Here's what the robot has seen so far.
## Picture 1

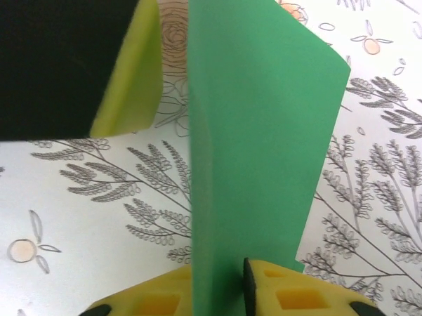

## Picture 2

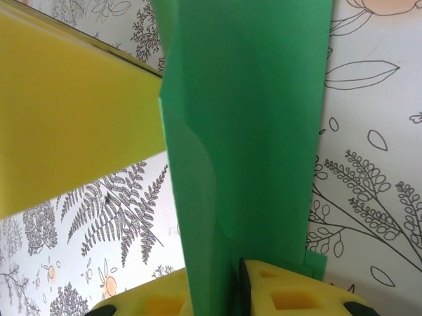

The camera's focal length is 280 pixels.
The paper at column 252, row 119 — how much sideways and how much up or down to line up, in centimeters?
0.8cm to the right; 4.9cm up
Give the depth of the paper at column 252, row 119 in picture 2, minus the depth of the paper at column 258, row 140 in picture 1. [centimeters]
-2.8cm
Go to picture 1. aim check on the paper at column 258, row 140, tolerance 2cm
no
